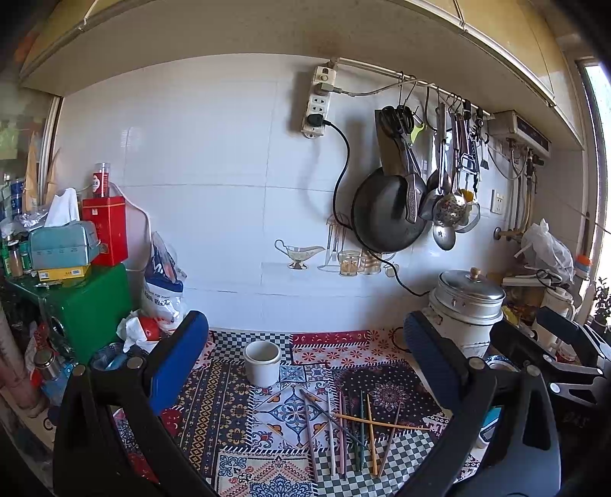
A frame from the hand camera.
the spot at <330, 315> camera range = 68.8 cm
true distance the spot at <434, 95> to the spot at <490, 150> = 33.0 cm
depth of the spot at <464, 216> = 56.8 cm
